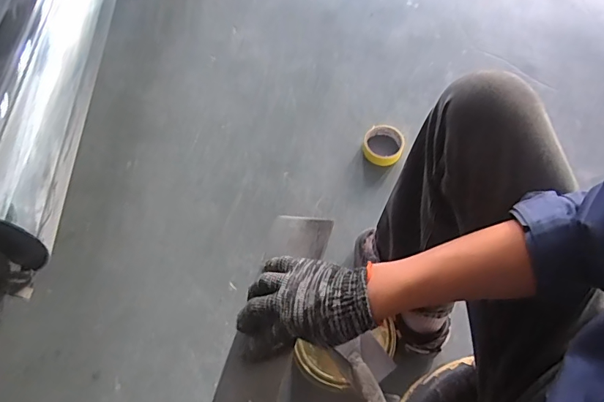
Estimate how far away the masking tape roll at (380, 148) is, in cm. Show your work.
Edges: (362, 145), (404, 145)
Physical size ~ 9.6 cm
Size in pixels = 404 - 362 = 42 px
Focal length ~ 430 px
Depth = focal length * physical size / size in pixels = 430 * 9.6 / 42 = 98.3 cm
